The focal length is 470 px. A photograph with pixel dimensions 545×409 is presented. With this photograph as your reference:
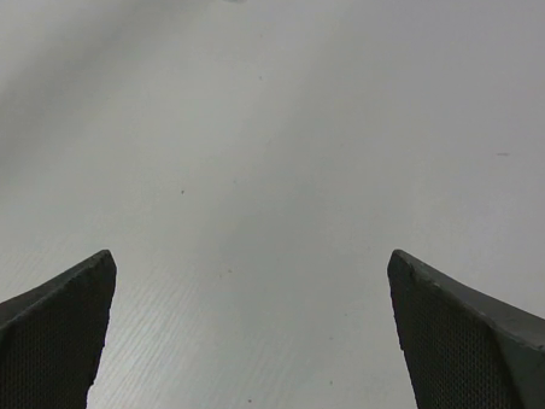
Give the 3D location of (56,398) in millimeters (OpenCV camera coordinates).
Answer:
(-48, 43, 103)

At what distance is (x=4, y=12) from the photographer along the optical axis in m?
0.498

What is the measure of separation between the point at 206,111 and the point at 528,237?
0.296 m

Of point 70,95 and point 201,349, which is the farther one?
point 70,95

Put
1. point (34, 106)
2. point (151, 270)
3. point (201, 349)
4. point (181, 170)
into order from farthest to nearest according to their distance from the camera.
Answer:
point (34, 106), point (181, 170), point (151, 270), point (201, 349)

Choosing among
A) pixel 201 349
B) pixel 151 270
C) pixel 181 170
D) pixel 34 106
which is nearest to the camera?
pixel 201 349

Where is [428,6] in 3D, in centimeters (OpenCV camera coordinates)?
(16.0, -20.3, 48.3)

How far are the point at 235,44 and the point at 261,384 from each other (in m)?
0.320

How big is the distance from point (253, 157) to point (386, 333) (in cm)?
18.3

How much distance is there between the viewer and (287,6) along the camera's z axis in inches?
19.24

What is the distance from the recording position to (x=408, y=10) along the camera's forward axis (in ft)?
1.580

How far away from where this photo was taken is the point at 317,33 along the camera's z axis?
473mm

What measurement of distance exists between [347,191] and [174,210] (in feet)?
0.489

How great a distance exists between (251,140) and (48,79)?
219 mm

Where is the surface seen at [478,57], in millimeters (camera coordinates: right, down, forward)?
(198, -142, 456)

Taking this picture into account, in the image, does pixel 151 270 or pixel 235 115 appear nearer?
pixel 151 270

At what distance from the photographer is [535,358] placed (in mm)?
72

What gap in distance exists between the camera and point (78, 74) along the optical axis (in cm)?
46.2

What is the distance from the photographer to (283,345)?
356 millimetres

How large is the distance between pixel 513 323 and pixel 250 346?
28.7 centimetres

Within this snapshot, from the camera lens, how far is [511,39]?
46.4 cm

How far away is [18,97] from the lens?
45.3cm

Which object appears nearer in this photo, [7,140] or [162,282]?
[162,282]
